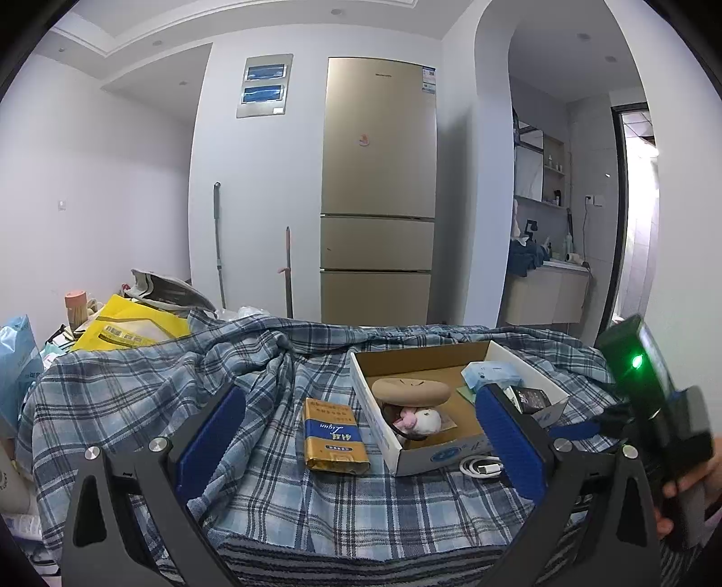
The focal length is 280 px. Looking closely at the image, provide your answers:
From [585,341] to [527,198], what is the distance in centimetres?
122.1

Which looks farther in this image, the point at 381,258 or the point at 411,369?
the point at 381,258

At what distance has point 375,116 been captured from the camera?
105.2cm

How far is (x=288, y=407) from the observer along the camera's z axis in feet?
1.02

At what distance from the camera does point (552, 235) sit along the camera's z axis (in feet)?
5.94

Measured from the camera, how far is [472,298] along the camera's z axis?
145.1cm

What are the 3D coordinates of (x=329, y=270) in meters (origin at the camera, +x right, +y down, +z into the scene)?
(-0.142, -0.156, 1.256)

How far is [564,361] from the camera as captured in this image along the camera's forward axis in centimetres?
40.0

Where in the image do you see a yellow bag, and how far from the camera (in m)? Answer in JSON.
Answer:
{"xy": [131, 328], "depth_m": 0.328}

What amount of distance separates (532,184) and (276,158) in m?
1.84

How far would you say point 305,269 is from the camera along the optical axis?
1742mm

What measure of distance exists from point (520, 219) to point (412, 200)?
1.10 metres

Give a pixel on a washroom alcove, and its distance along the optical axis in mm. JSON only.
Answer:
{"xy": [548, 289], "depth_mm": 1475}

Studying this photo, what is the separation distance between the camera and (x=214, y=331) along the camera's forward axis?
15.86 inches

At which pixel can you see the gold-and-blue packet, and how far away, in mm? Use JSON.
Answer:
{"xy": [335, 435], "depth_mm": 244}

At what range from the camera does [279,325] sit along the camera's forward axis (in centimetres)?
41.9

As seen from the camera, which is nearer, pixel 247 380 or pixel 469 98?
pixel 247 380

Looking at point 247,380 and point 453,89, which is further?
point 453,89

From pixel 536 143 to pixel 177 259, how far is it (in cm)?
403.8

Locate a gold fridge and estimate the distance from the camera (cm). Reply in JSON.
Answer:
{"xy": [379, 190], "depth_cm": 116.6}

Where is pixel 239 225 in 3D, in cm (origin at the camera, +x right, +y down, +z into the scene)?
(-78.0, -50.9, 161.2)

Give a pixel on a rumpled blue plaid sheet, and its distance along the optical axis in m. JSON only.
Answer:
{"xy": [149, 393], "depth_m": 0.230}

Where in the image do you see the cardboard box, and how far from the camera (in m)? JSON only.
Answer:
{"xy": [420, 456], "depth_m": 0.209}
